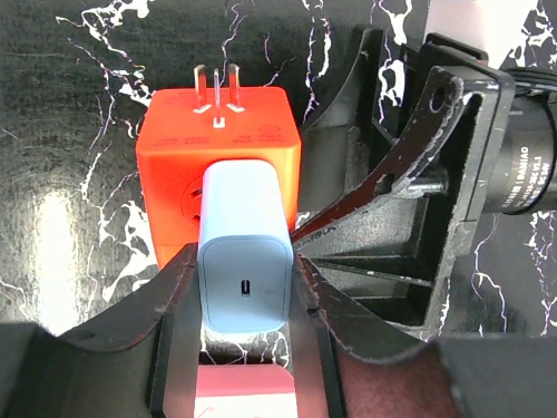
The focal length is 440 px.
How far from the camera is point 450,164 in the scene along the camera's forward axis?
15.1cm

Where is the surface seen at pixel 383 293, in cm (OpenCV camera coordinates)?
(4.4, 3.6, 18.5)

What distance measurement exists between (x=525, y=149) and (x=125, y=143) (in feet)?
0.637

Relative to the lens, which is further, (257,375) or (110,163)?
(257,375)

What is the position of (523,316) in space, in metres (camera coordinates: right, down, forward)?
(0.191, 0.084, 0.350)

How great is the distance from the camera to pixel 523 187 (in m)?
0.185

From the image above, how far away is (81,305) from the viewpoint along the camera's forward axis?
9.49 inches

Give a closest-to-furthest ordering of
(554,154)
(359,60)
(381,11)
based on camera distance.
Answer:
(554,154), (359,60), (381,11)

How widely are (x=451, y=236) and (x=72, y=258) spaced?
194mm

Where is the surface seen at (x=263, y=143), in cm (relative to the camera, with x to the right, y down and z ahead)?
(-0.6, -2.4, 15.8)

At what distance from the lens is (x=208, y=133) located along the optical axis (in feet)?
0.530

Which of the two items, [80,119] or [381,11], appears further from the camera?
[381,11]

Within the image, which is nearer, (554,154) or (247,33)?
(554,154)

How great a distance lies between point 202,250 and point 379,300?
9.6 cm

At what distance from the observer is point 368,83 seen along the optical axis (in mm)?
223

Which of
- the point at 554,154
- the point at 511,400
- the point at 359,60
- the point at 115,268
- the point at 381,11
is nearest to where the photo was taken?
the point at 511,400

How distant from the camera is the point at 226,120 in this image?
6.66 inches

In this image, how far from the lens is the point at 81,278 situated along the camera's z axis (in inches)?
9.41

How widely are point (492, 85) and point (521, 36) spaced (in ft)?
0.758

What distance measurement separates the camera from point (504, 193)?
18.6 centimetres

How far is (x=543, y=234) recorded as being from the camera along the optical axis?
346 millimetres

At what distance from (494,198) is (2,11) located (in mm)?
253

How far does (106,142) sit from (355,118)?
0.136 meters
